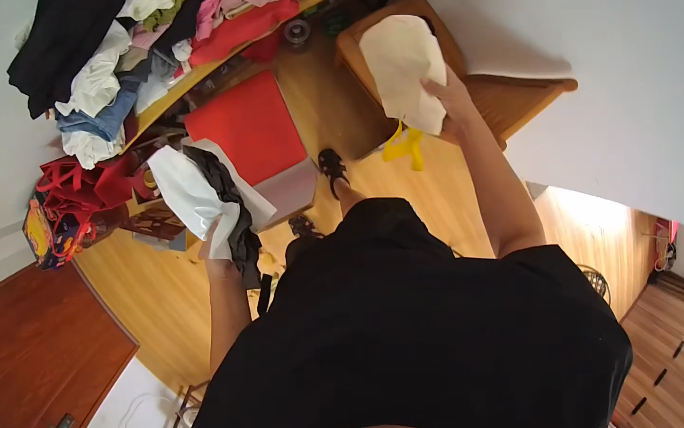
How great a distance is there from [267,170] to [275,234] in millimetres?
619

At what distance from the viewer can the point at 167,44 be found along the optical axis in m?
0.537

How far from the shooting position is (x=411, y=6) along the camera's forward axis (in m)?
0.880

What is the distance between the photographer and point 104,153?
23.34 inches

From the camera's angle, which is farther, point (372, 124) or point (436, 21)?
point (372, 124)

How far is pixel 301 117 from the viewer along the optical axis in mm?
1429

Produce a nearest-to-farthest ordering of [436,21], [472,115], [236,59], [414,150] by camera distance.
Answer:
1. [472,115]
2. [414,150]
3. [436,21]
4. [236,59]

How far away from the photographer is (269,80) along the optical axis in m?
0.982

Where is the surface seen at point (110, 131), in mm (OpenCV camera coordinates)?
(-565, -195, 526)

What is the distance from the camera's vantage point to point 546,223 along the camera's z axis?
5.564ft

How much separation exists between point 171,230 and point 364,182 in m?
0.963

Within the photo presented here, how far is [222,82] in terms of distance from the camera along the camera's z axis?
4.071 ft

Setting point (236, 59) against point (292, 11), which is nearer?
point (292, 11)

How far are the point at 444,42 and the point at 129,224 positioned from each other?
1.588 meters

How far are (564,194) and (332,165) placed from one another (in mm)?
1641

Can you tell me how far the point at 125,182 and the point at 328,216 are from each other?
0.979 m

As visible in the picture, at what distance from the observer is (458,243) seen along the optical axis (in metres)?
1.607

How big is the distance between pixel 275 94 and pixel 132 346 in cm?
193.3

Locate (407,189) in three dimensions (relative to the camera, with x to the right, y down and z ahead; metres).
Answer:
(0.347, -0.128, 1.519)

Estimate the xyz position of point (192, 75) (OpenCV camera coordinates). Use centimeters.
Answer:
(-39.4, -36.1, 63.5)

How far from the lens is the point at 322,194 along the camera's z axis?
1.429 m

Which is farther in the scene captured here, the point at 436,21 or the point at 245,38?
the point at 436,21

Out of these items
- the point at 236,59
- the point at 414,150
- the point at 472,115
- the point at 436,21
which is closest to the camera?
the point at 472,115
